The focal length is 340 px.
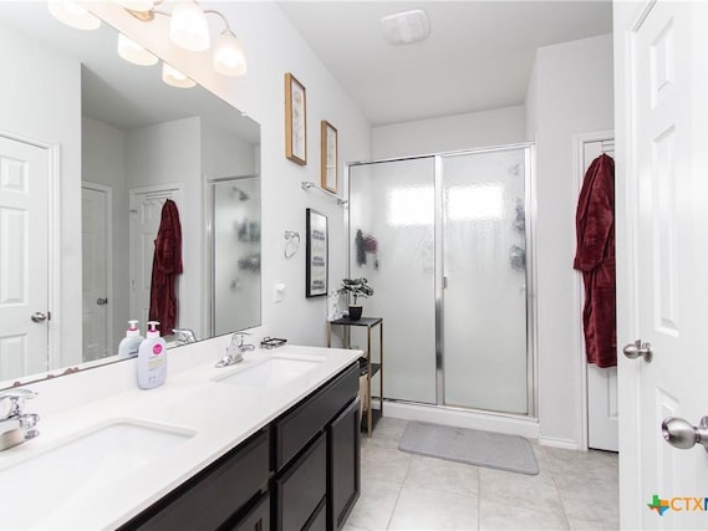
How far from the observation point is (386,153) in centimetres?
368

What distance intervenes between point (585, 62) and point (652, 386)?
2.28 metres

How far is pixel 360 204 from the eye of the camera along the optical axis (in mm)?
3009

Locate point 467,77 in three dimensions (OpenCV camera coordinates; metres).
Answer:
(0.92, -1.52, 2.74)

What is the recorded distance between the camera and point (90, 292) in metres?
1.03

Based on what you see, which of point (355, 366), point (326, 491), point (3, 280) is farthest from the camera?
point (355, 366)

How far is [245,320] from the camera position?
1.67 metres

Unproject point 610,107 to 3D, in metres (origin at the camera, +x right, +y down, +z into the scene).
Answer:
(1.69, -1.04, 2.22)

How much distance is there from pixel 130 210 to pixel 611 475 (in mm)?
2812

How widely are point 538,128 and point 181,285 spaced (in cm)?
248

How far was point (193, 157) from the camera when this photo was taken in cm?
142

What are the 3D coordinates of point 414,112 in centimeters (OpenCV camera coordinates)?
(61, -152, 335)

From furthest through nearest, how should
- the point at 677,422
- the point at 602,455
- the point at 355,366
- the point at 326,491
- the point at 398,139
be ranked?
the point at 398,139 → the point at 602,455 → the point at 355,366 → the point at 326,491 → the point at 677,422

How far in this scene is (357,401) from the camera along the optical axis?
1617mm

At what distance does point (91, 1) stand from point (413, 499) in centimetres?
240

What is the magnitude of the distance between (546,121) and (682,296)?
6.48 ft

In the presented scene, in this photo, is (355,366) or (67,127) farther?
(355,366)

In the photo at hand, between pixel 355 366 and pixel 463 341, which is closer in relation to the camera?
pixel 355 366

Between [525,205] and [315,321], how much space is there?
5.87 feet

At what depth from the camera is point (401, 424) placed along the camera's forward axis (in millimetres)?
2682

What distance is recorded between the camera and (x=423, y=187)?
283 centimetres

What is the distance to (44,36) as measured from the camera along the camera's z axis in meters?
0.92

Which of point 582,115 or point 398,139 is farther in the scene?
point 398,139
